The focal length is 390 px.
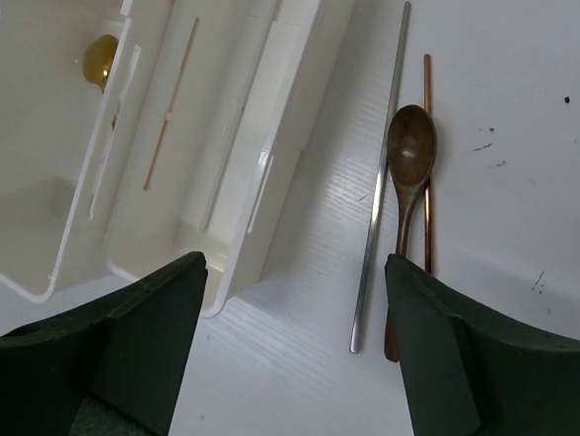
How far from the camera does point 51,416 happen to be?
0.07 metres

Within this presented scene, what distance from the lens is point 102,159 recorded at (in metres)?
0.24

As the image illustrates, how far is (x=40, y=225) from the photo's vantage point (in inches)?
13.40

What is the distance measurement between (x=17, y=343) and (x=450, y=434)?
85 millimetres

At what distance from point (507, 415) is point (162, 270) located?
0.10 meters

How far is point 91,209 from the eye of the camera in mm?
243

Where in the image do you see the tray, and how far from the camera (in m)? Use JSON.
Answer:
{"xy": [271, 125], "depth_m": 0.220}

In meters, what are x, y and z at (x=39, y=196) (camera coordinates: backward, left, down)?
(-0.354, 0.223, -0.020)

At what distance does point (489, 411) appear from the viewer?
64mm

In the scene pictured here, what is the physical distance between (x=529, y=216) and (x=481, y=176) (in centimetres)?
3.6

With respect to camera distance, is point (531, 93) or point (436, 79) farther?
point (436, 79)

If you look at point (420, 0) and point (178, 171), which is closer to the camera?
point (420, 0)

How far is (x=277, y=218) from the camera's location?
277 mm

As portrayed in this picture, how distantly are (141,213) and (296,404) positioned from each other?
0.17 m

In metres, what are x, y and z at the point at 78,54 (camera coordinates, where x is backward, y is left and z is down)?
(-0.340, 0.183, -0.142)

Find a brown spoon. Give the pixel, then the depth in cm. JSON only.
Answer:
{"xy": [411, 155], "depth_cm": 23.1}

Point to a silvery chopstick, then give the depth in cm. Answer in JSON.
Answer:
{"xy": [380, 185], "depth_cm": 25.4}

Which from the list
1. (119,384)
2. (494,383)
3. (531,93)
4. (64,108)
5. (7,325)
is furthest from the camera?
(7,325)

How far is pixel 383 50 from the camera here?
0.26 metres

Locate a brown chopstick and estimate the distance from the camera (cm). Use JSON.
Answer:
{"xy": [427, 95], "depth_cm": 24.3}

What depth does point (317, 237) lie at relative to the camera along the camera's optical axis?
0.27 meters
